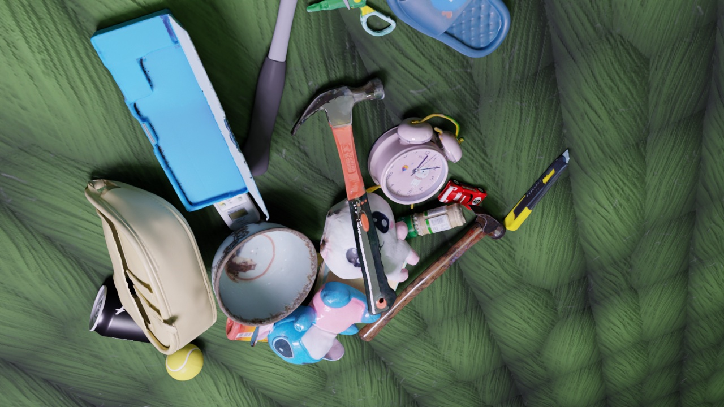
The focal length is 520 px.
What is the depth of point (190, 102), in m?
0.544
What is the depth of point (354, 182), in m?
0.710
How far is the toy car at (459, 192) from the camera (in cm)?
86.7
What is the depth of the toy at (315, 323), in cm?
87.0
